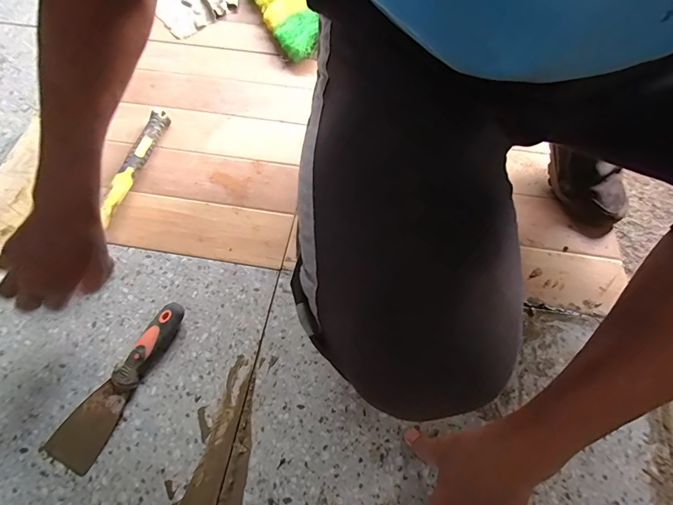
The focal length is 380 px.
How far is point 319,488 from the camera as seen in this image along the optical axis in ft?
1.368

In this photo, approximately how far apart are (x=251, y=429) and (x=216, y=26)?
0.834 meters

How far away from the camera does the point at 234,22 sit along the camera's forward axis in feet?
2.807

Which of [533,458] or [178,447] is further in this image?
[178,447]

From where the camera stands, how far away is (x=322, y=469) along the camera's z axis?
1.400 feet

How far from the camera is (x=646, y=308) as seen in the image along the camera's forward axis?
0.924ft

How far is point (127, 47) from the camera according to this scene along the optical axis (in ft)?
1.223

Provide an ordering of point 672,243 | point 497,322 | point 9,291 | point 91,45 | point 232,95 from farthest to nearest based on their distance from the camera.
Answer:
point 232,95 → point 9,291 → point 91,45 → point 672,243 → point 497,322

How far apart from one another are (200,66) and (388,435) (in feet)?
2.475

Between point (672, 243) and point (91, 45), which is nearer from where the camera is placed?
point (672, 243)

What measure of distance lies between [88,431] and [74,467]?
0.123 feet

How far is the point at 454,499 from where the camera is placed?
355mm

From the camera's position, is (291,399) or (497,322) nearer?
(497,322)

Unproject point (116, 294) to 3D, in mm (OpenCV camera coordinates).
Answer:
(-305, 59, 526)

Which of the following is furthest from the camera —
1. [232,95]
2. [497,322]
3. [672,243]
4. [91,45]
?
[232,95]

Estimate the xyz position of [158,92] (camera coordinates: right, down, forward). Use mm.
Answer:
(-327, -296, 697)

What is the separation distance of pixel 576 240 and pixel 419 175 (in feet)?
1.323

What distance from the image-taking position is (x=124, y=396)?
45.5 centimetres

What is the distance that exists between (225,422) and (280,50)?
28.89 inches

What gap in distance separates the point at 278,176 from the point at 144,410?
391 mm

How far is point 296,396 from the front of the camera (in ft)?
1.527

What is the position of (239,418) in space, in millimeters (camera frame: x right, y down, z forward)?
(-116, 198, 452)

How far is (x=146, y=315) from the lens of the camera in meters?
0.515
